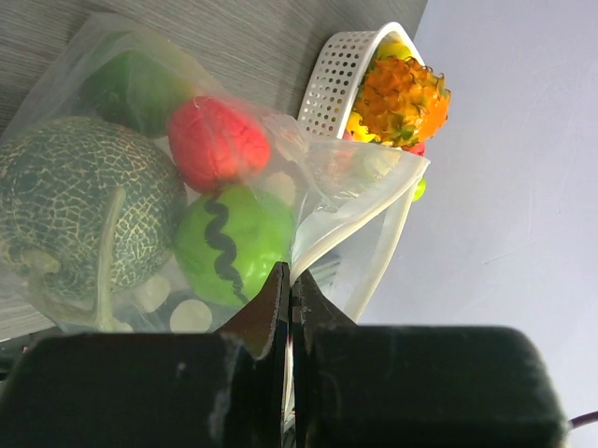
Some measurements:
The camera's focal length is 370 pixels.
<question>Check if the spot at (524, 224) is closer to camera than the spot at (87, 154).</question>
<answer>No.</answer>
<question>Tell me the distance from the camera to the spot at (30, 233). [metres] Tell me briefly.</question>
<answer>The camera is 0.194 meters from the spot at (30, 233).</answer>
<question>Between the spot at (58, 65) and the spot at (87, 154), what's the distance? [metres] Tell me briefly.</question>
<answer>roughly 0.101 meters</answer>
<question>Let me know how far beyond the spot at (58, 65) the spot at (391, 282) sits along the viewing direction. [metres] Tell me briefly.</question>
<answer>by 0.632 meters</answer>
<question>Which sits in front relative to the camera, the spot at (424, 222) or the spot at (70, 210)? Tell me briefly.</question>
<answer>It looks like the spot at (70, 210) is nearer.</answer>
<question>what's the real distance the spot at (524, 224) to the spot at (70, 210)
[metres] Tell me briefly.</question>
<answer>They're about 0.789 meters apart.</answer>
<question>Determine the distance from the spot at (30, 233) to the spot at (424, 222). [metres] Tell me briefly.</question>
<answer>It's about 0.765 meters.</answer>
